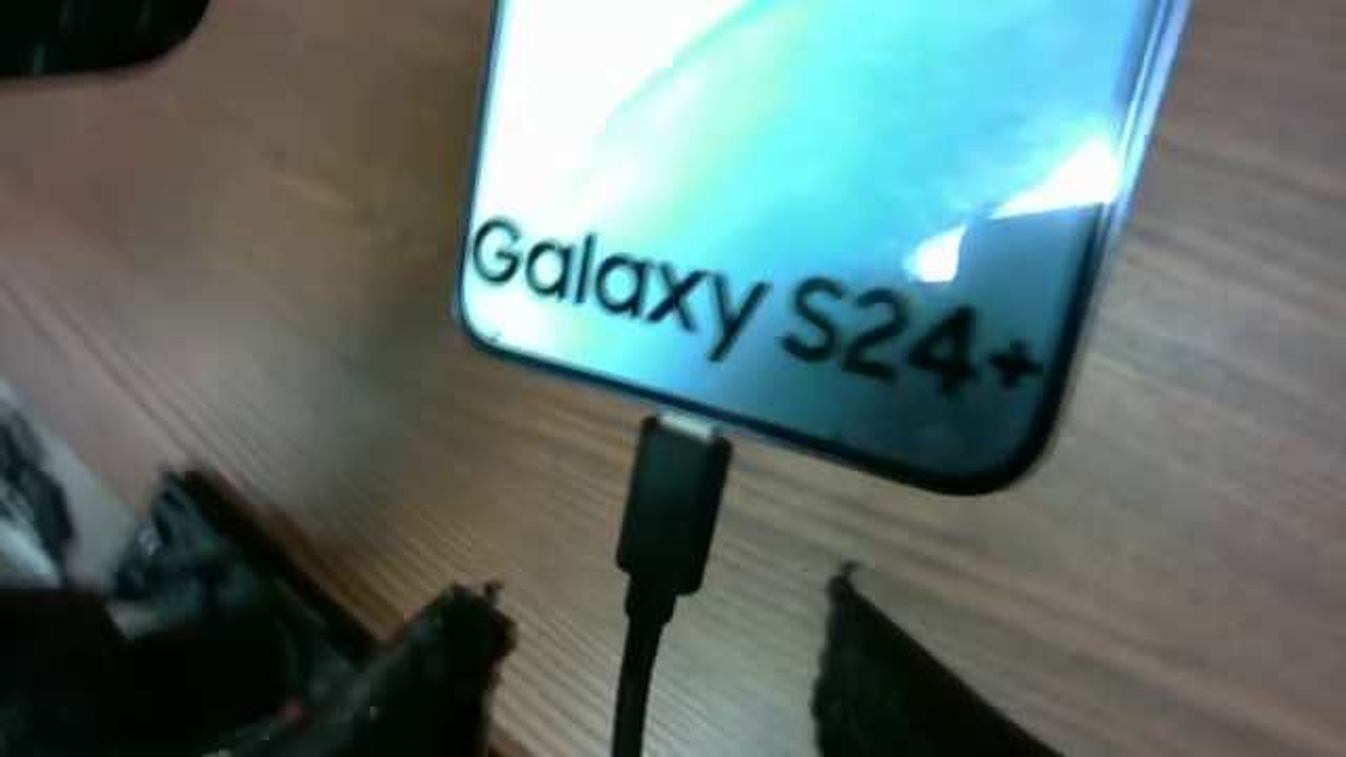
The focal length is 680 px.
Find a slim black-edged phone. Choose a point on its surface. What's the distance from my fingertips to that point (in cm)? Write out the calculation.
Where the fingertips would meet: pixel (665, 626), depth ≈ 9.5 cm
Slim black-edged phone: pixel (800, 171), depth ≈ 7.2 cm
Forward = object depth - fingertip depth = 7.2 - 9.5 = -2.3 cm
Right of the fingertips ≈ 1.4 cm
Down from the fingertips ≈ -5.7 cm
Distance = √(forward² + right² + down²) = √((-2.3)² + 1.4² + (-5.7)²) = 6.3 cm
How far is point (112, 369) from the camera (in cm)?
49.3
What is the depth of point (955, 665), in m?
0.25
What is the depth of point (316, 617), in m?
0.36
